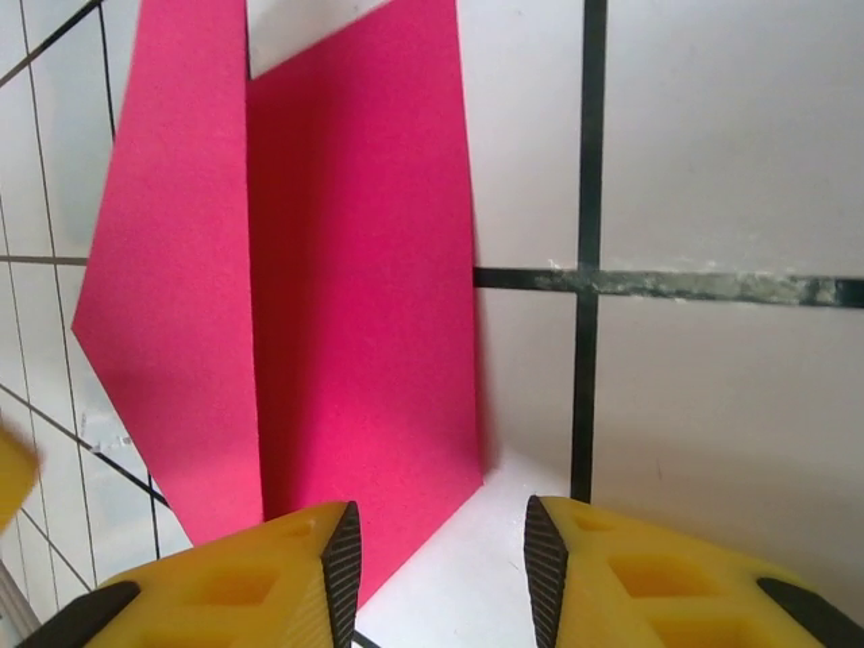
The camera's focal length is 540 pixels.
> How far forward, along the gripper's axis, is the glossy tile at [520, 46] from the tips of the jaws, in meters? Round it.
Still 0.04 meters.
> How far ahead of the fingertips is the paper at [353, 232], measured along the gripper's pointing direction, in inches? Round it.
That'd be 2 inches.
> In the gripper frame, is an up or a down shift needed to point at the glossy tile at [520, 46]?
Go up.
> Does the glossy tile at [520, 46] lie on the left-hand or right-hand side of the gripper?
I'm going with right.
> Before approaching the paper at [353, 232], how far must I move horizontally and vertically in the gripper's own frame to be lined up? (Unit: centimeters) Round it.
Move 2 centimeters to the left and 4 centimeters up.
